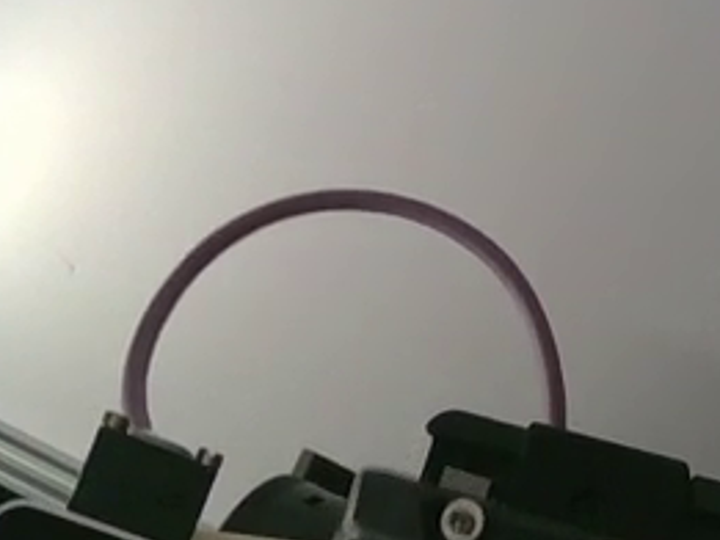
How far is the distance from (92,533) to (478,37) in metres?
0.51

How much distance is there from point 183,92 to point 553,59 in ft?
0.81

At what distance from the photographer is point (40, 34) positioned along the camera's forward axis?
2.469ft

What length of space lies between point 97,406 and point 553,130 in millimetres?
413

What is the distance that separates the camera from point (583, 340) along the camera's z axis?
0.67 meters

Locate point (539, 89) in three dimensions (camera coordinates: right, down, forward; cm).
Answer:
(10.5, -10.5, 63.3)

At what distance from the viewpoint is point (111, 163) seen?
29.88 inches

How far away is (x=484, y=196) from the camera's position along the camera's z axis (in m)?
0.66

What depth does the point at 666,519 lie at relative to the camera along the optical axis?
0.17 m

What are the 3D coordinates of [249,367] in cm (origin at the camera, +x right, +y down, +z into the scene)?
(-7.7, 6.9, 75.9)

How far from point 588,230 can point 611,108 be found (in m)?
0.07

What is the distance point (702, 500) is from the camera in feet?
0.56

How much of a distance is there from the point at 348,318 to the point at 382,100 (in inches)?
5.73

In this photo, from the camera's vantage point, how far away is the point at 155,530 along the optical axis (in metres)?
0.18

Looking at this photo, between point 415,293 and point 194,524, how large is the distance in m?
0.51

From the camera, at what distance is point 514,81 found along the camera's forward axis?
0.64 m

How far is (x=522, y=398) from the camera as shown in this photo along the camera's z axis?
0.69 metres

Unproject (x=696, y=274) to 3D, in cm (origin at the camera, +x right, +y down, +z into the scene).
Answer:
(19.6, 0.2, 62.8)
